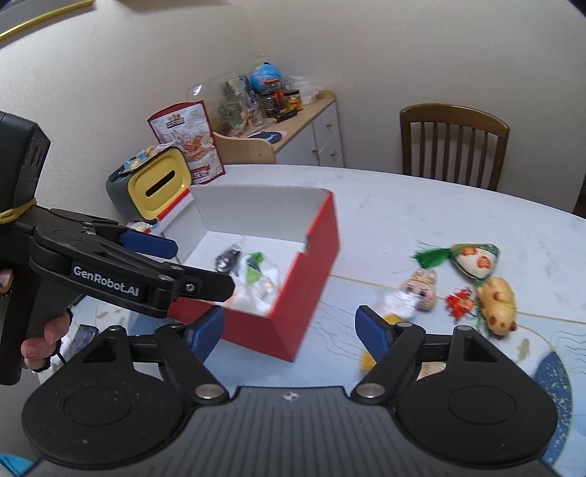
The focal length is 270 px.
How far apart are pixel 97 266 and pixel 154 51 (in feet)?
2.89

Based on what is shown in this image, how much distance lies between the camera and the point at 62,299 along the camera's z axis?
12.0 cm

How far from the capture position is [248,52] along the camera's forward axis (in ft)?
3.29

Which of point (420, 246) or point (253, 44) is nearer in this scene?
point (420, 246)

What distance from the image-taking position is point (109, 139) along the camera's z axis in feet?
1.94

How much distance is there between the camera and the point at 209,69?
84.6cm

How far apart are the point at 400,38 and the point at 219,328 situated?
45.61 inches

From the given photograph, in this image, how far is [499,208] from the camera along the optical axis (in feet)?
1.38

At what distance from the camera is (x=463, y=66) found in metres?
0.73

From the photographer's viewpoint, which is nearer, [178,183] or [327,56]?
[178,183]

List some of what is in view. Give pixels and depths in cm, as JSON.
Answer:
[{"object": "snack bag", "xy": [187, 141], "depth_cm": 63.6}, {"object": "yellow animal toy", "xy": [496, 303], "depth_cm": 25.8}, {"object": "green-tasselled charm", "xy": [473, 259], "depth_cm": 31.7}, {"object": "yellow-lidded bin", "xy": [158, 182], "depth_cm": 58.7}, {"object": "bunny packet", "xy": [414, 290], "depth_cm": 32.0}]

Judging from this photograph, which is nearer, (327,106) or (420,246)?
(420,246)

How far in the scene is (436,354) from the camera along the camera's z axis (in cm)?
8.0

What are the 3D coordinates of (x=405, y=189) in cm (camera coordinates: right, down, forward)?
(23.4, -11.3, 51.8)

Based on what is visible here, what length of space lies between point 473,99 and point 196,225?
43.42 inches

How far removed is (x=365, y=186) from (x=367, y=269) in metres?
0.23

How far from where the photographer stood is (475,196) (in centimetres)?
46.0

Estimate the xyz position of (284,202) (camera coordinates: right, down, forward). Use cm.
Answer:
(-0.9, -6.6, 41.8)
